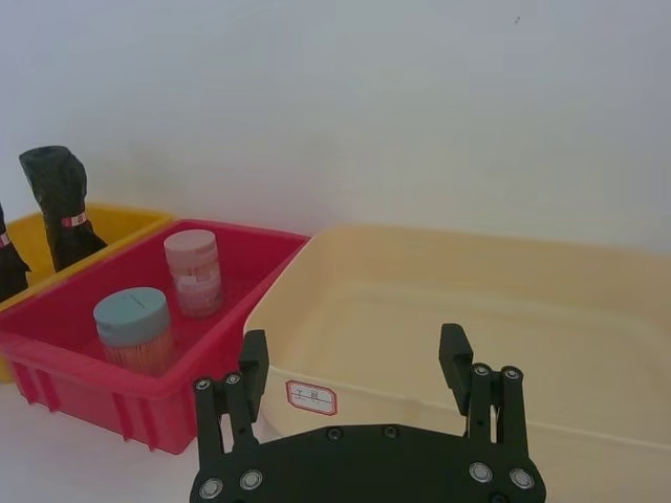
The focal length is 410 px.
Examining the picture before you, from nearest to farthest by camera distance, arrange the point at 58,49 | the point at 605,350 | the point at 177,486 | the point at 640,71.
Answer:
the point at 177,486, the point at 640,71, the point at 605,350, the point at 58,49

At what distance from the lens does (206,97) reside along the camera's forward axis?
0.45m

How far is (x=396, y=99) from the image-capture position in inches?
15.79

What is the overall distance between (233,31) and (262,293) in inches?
10.66

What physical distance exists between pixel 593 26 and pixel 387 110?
0.18m

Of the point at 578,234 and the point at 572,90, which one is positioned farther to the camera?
the point at 578,234

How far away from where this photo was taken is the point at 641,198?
382mm

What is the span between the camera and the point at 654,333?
15.71 inches

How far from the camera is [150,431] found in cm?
27.6

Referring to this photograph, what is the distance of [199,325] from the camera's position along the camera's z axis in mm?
413

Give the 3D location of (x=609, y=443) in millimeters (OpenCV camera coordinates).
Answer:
(130, 92, 195)

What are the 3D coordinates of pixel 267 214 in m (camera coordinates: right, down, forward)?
(-0.083, -0.044, 0.495)

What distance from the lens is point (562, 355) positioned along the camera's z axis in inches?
14.91

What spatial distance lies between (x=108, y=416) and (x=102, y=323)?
0.07 metres

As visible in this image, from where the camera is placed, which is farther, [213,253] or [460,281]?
[460,281]

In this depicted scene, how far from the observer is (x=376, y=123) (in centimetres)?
41.7

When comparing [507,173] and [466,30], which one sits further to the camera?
[507,173]

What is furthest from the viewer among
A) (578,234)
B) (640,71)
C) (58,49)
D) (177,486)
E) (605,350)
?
(58,49)

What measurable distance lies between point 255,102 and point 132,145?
17.8 cm

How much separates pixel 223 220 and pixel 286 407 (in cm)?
31.5

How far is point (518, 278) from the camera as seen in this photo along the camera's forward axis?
1.429 feet

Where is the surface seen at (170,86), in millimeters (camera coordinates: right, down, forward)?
(-187, -185, 459)

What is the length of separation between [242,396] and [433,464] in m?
0.07
